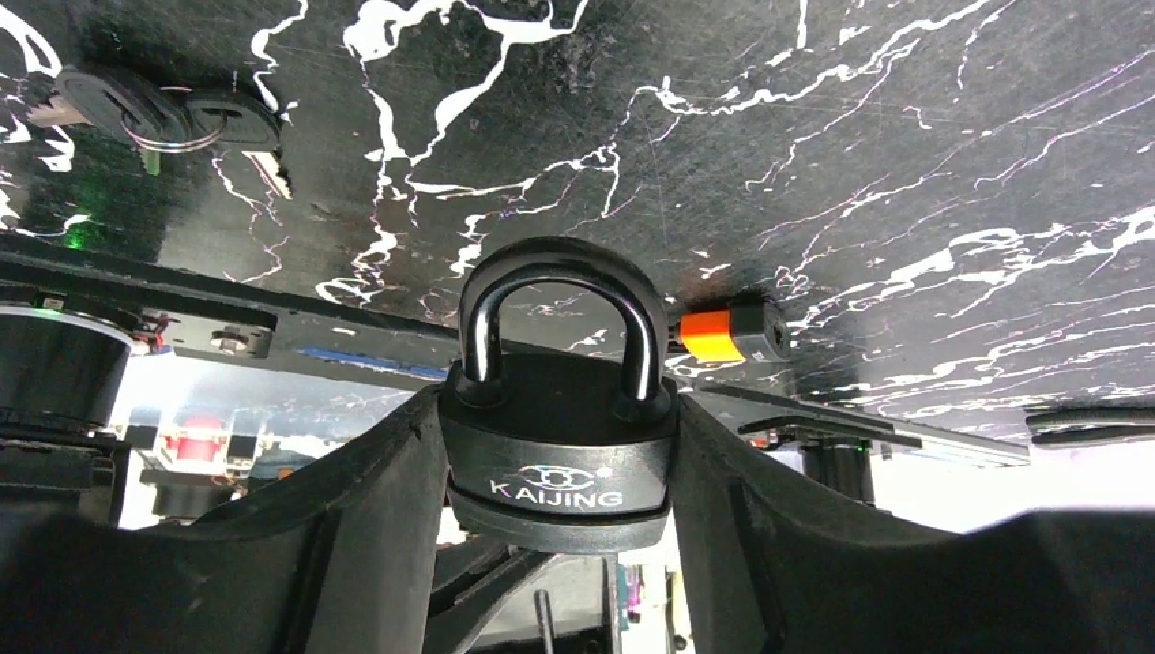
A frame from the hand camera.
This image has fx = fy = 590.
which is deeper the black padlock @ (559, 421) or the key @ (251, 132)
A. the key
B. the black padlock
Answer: A
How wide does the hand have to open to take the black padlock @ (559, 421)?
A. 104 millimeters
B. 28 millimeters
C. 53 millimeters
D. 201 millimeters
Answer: C
